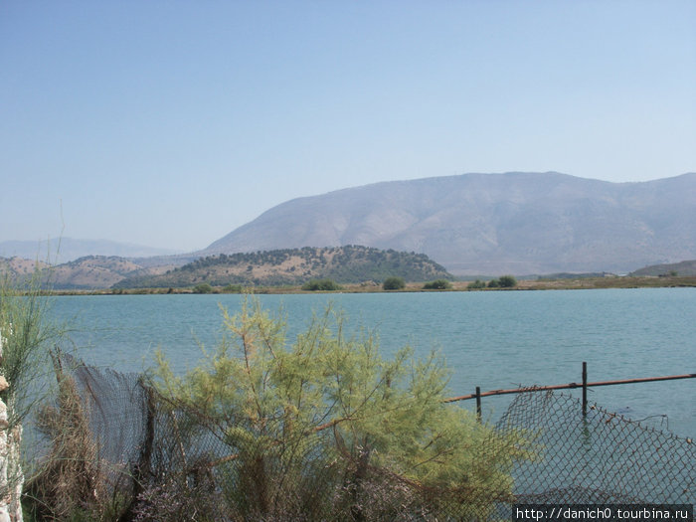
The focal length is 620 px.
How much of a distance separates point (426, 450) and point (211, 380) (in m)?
2.58

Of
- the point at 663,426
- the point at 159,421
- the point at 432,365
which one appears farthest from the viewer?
the point at 663,426

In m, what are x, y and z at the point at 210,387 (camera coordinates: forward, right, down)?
(7.06, -1.58, 1.45)

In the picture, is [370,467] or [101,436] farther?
[101,436]

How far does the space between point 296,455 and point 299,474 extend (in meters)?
0.24

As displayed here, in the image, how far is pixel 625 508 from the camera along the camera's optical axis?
18.9 feet

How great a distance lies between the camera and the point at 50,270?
6160mm

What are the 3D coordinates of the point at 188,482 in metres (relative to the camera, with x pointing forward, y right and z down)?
(6.14, -1.59, 2.21)

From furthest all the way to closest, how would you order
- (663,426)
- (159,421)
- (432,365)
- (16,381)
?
1. (663,426)
2. (432,365)
3. (159,421)
4. (16,381)

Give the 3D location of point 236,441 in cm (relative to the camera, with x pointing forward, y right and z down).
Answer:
(587, -107, 172)

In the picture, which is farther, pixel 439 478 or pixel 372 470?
pixel 439 478

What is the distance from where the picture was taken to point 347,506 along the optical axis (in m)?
5.49

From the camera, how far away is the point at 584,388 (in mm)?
15883

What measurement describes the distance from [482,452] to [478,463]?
126mm

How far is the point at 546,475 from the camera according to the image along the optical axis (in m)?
11.2

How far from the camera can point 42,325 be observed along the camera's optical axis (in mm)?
5887

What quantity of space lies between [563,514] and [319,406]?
2.70m

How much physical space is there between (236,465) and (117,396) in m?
2.00

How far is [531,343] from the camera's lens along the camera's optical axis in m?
35.6

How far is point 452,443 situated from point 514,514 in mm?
1145

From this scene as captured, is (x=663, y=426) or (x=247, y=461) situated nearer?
(x=247, y=461)

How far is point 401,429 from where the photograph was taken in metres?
6.79

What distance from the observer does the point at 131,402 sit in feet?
22.0
